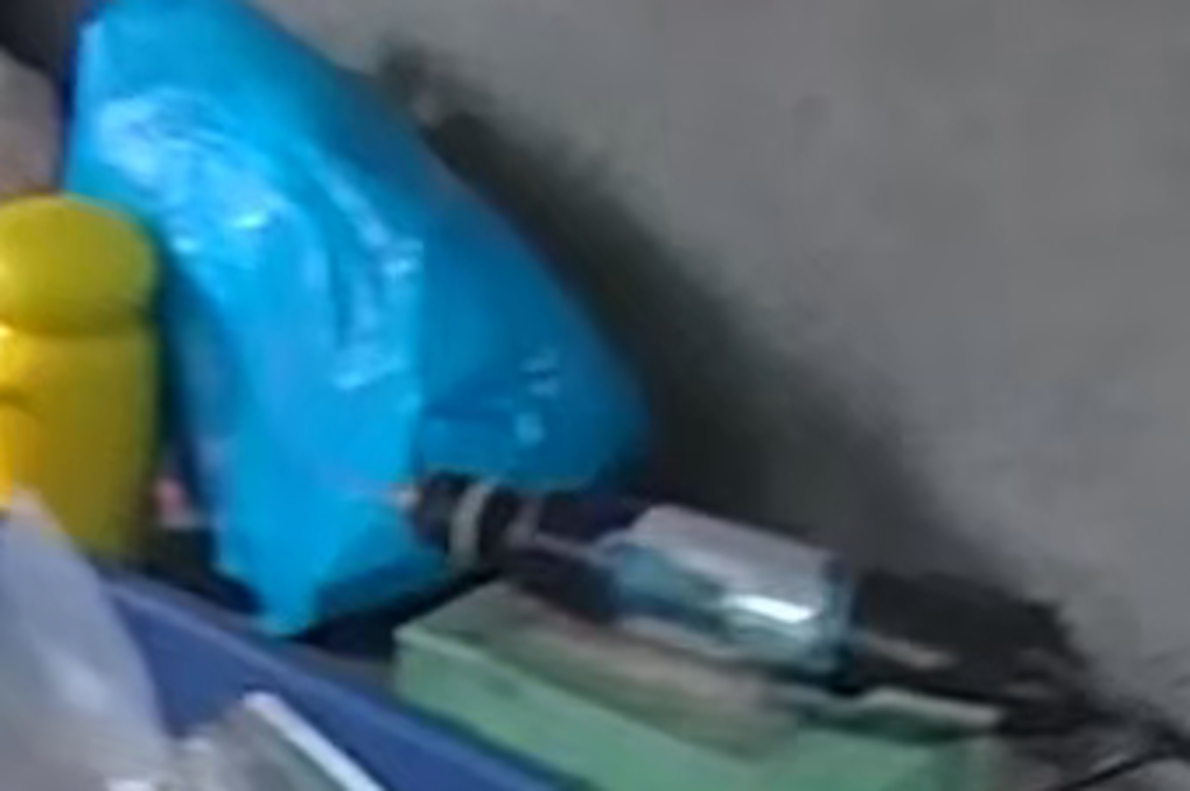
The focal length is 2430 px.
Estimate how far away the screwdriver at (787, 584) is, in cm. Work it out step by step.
Edge pixels: (411, 509), (1084, 689)
Actual size parallel to the image plane ≈ 19.9 cm
Apparent size = √((1084 - 411)² + (689 - 509)²) = 697 px
Depth = focal length × actual size / apparent size = 2430 × 19.9 / 697 = 69.4 cm
